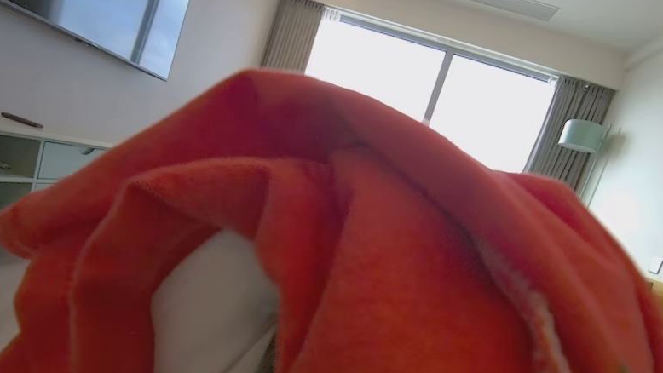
shallower of the point at [11, 107] and the point at [68, 99]: the point at [11, 107]
proximity winner the point at [626, 142] vs the point at [89, 21]: the point at [89, 21]
straight-line distance the point at [11, 107] to the point at [68, 99]: 0.9ft
